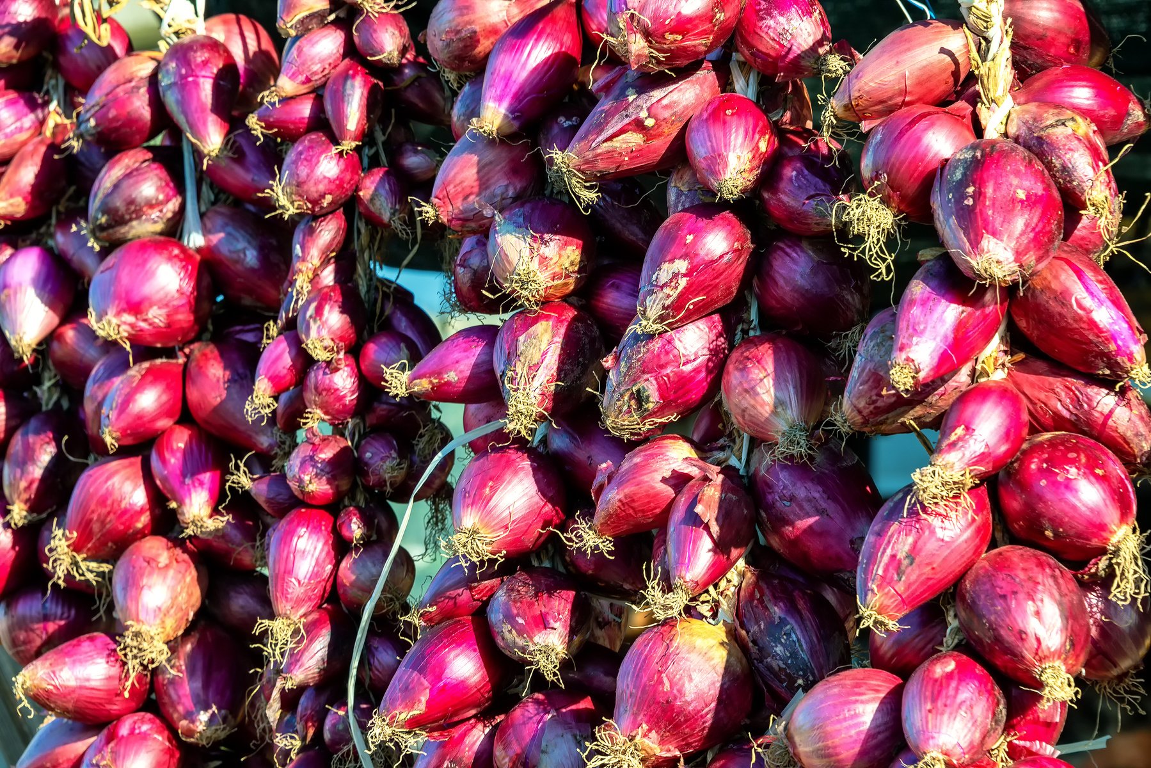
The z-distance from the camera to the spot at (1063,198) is 68.6 cm.
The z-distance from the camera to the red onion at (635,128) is 77.8 cm.
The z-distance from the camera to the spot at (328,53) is 98.7 cm.
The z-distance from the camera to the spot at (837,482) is 73.9 cm.
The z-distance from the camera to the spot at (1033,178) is 66.7 cm.
